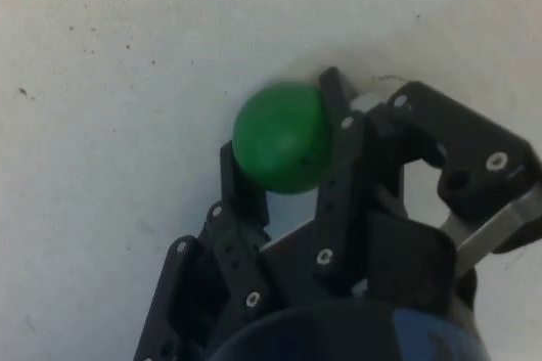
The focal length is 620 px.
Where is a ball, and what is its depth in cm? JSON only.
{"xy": [283, 139], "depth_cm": 22.9}
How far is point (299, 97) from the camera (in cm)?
23.3
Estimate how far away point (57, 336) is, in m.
0.359
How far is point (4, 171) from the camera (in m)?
0.281
